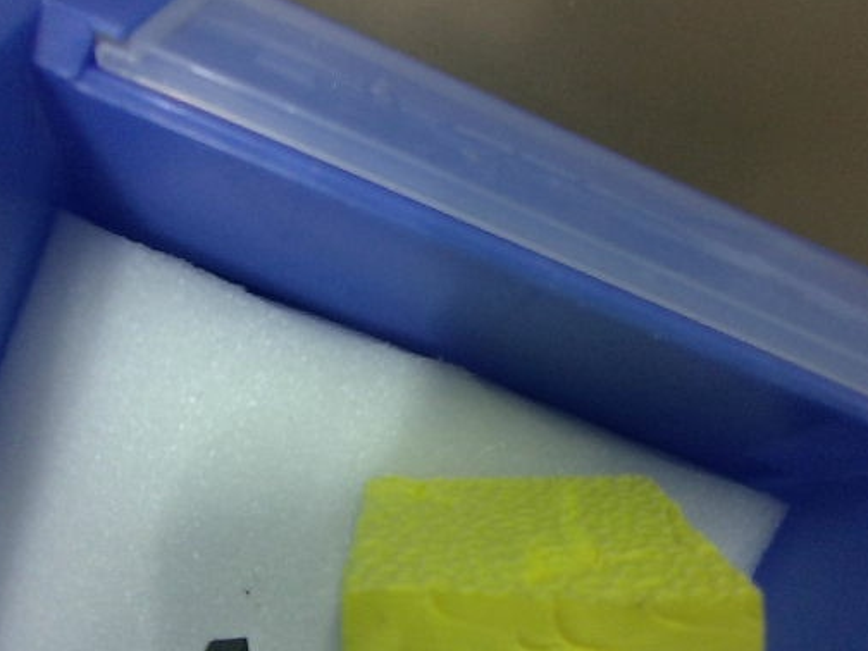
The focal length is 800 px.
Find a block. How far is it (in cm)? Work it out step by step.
Position in the image: (548, 632)
Edge pixels: (343, 632), (762, 632)
Apparent span = 762 - 343 = 419 px
Real span ~ 6.1 cm
Distance from the camera = focal length * real span / apparent span = 800 * 6.1 / 419 = 11.6 cm
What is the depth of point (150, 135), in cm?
13.1
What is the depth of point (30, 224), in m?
0.149
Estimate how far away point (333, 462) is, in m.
0.173
